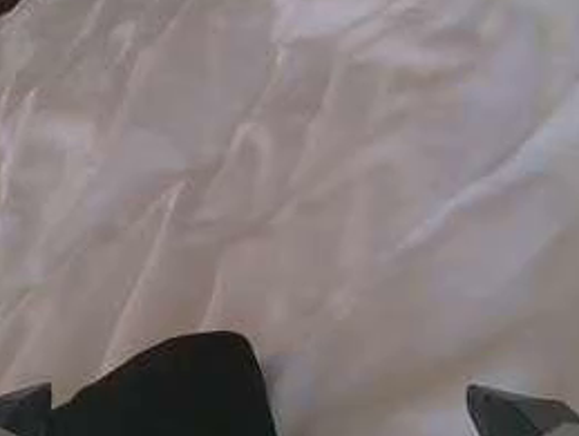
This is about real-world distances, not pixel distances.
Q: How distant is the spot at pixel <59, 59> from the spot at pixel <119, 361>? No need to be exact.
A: The 3D distance between the spot at pixel <119, 361> and the spot at pixel <59, 59> comes to 64 cm.
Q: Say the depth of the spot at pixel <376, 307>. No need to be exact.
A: Looking through the camera, the spot at pixel <376, 307> is about 34 cm away.
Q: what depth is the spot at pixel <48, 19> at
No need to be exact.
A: From the viewpoint of this photo, the spot at pixel <48, 19> is 124 cm away.
